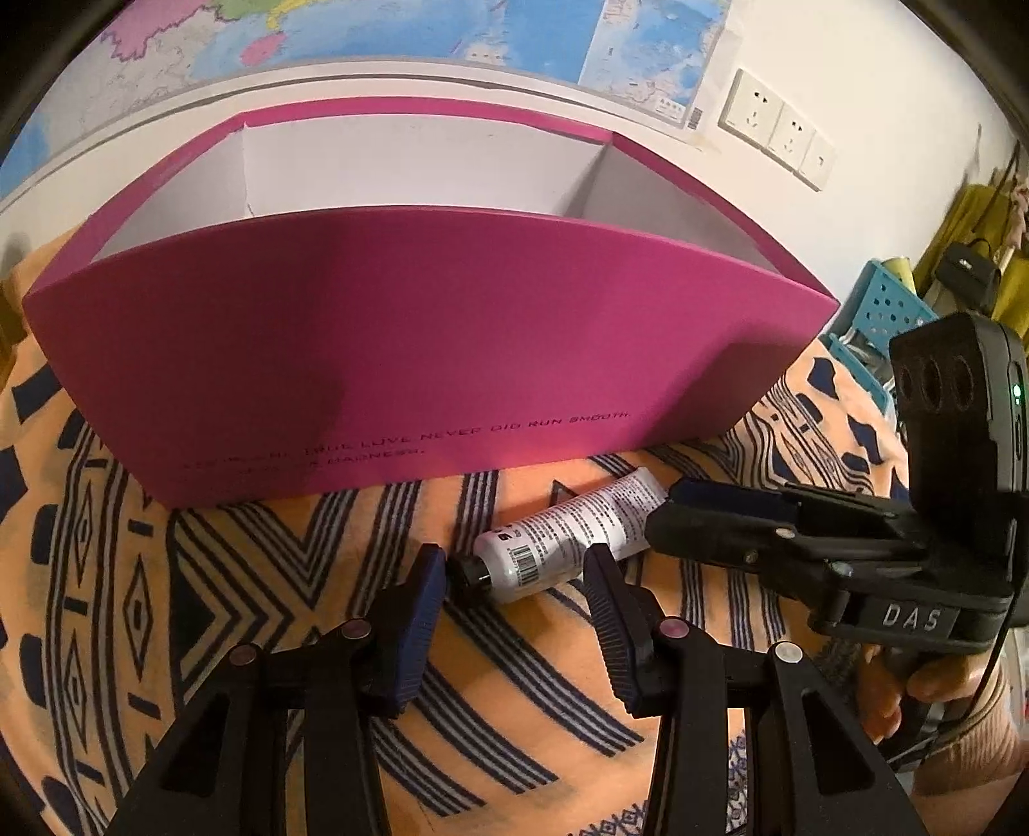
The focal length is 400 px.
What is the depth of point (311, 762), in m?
0.04
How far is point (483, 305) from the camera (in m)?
0.09
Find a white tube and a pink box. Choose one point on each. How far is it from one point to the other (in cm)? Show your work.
White tube: pixel (527, 555), depth ≈ 12.0 cm
Pink box: pixel (345, 291), depth ≈ 7.2 cm
Gap in the image plane ≈ 7.6 cm
Depth gap = 12.0 - 7.2 = 4.8 cm
Straight-line distance = √(gap in the image plane² + depth gap²) = √(7.6² + 4.8²) = 9.0 cm
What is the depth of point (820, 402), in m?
0.28
